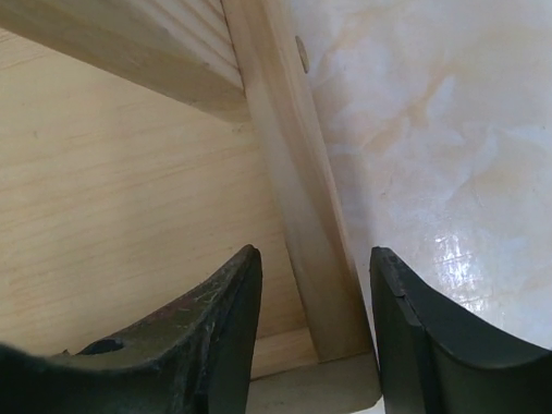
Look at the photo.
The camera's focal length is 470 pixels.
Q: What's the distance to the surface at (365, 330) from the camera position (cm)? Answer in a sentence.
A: The camera sees the surface at (365, 330) at a depth of 13.5 cm.
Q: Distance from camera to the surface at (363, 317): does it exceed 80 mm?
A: yes
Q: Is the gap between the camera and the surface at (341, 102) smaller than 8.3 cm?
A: no
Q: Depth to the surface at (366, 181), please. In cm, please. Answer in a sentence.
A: In camera coordinates, the surface at (366, 181) has a depth of 17.7 cm.
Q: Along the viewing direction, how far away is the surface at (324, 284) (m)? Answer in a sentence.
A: In camera coordinates, the surface at (324, 284) has a depth of 0.135 m.
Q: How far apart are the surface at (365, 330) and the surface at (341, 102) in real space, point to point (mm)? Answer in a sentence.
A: The surface at (365, 330) and the surface at (341, 102) are 87 mm apart.
